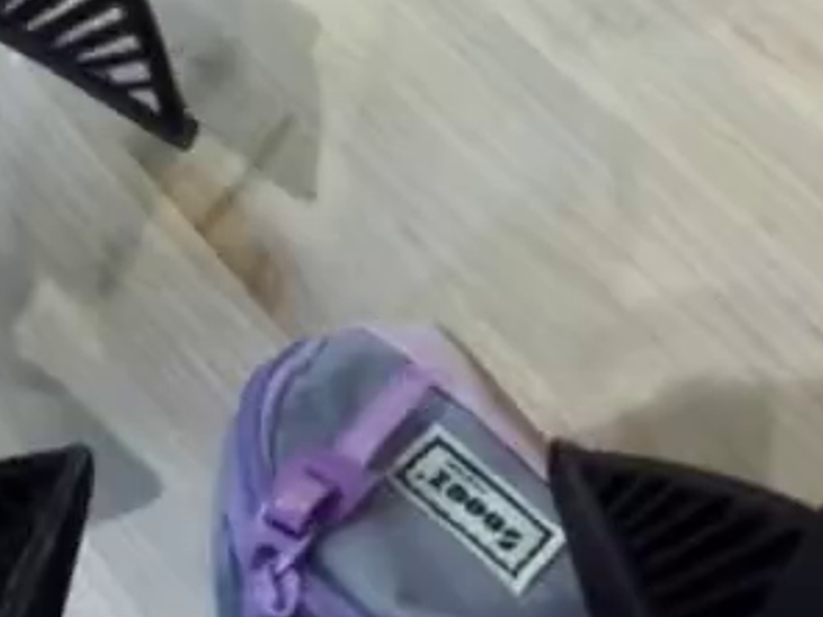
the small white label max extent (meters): 0.039
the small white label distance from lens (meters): 0.225
